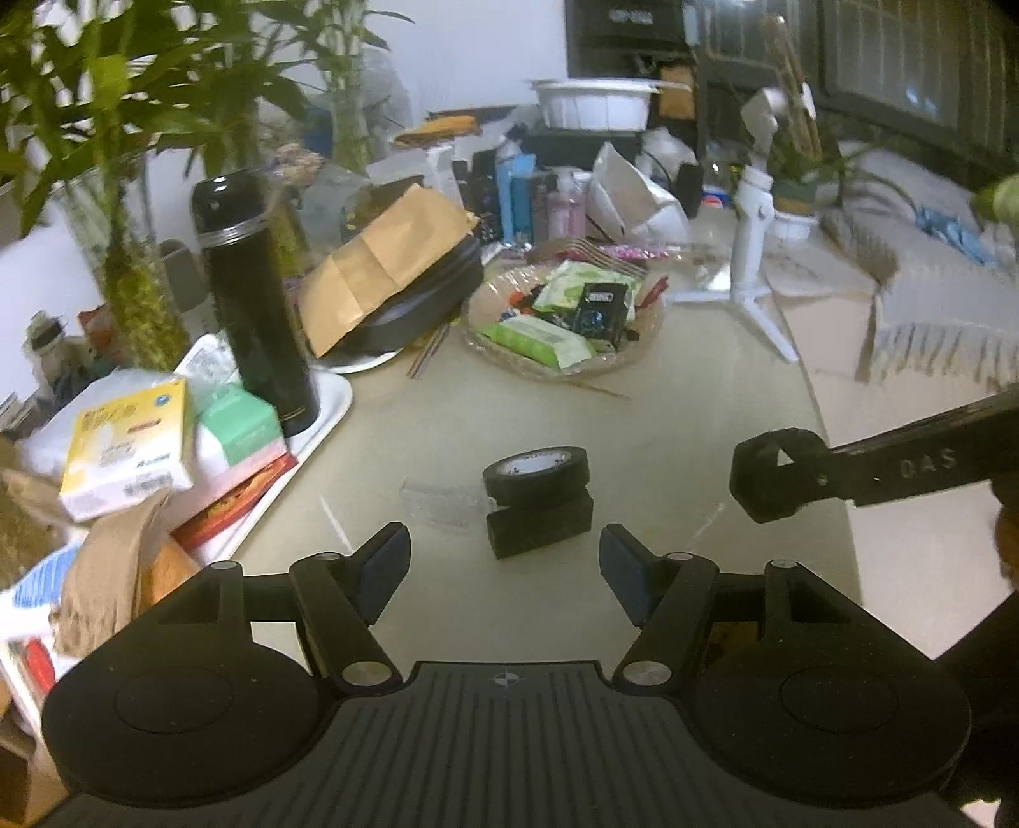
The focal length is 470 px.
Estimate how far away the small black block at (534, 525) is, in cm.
30.9
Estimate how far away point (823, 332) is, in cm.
108.6
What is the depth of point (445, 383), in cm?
46.9
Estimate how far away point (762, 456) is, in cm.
19.8
